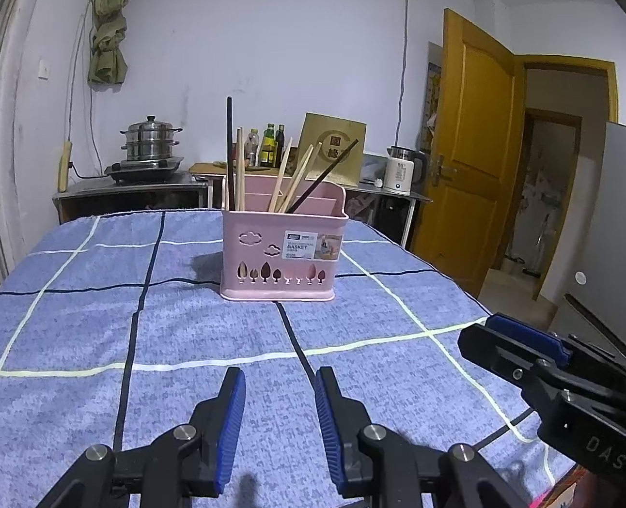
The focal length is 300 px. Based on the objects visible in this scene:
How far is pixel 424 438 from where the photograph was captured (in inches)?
7.68

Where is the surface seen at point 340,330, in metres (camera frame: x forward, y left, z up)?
(0.322, -0.032, -0.083)

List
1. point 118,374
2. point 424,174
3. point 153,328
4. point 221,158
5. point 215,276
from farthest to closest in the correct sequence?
point 221,158 → point 424,174 → point 215,276 → point 153,328 → point 118,374

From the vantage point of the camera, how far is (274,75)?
1.492 meters

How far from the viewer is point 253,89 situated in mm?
1494

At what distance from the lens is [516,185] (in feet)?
9.099

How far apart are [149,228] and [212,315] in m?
0.342

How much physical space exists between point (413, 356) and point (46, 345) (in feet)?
1.288

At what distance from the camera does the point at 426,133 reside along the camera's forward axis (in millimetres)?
1843

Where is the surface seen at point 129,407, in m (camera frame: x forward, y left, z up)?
(0.174, 0.140, -0.114)

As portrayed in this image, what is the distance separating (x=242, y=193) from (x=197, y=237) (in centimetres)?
25.2

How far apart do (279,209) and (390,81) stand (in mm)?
1766

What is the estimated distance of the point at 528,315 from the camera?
2116mm

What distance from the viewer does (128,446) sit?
142 mm

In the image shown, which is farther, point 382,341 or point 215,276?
point 215,276

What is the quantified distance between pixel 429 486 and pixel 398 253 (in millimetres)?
570

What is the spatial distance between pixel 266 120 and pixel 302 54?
0.480 meters

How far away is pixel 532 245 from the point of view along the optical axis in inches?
128.33

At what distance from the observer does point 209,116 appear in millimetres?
1484

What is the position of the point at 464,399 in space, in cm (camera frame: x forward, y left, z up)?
(24.0, -15.3, -13.4)

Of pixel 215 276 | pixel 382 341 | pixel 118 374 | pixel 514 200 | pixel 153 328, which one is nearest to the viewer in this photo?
pixel 118 374

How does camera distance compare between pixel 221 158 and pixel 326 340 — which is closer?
pixel 326 340
